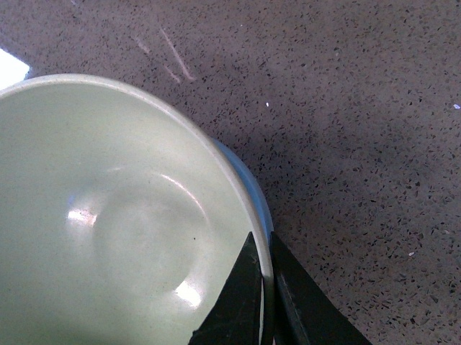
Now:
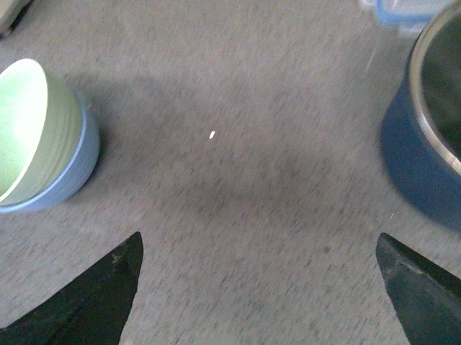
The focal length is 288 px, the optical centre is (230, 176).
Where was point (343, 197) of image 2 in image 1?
out of view
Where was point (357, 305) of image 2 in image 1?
out of view
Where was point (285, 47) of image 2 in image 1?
out of view
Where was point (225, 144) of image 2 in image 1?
out of view
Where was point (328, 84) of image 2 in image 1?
out of view
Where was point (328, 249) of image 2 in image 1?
out of view
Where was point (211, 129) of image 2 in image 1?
out of view
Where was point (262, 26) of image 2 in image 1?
out of view
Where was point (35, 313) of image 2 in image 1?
on the gripper
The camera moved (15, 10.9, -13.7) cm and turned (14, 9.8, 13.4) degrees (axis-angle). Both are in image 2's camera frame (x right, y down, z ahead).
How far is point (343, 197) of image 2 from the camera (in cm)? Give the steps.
Match in image 1: out of view, so can't triangulate
Estimated depth ~ 25.3 cm
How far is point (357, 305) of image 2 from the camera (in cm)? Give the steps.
Match in image 1: out of view, so can't triangulate
Estimated depth ~ 22.0 cm
